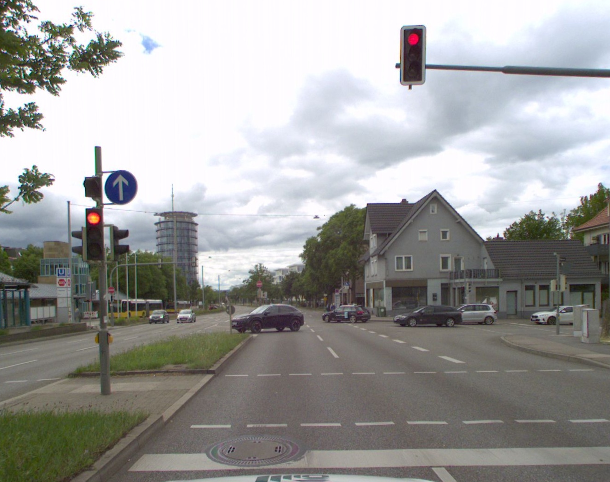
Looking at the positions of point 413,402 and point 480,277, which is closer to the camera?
point 413,402

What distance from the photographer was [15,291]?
26815 millimetres

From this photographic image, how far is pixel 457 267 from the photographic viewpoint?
44.8m

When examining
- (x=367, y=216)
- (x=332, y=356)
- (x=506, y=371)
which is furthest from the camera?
(x=367, y=216)

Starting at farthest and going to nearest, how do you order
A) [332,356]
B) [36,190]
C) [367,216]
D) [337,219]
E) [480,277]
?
[337,219] > [367,216] > [480,277] > [332,356] > [36,190]

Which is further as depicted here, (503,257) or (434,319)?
(503,257)

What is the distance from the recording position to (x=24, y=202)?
3.77 m

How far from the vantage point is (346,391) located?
7.74m

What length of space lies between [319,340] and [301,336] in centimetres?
284

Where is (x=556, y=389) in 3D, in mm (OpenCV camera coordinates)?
(4381, 2573, 7787)

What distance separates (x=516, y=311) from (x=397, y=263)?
1126 cm

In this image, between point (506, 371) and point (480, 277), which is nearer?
point (506, 371)

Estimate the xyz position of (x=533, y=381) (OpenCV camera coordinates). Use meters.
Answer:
(4.34, 2.67, 8.50)

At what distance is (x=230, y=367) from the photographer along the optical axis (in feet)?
35.0

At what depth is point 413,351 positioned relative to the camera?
14341 millimetres

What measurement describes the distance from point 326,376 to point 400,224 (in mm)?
39910

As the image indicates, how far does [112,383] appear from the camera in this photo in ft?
25.4

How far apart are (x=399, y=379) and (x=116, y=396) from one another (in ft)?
17.5

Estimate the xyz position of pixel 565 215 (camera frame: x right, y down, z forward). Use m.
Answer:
(32.62, -2.78, 59.17)

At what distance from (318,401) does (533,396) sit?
3527mm

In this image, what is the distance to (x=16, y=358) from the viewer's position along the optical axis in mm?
14845

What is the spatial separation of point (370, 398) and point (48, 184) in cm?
540

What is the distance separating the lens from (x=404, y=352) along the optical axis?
14.2m
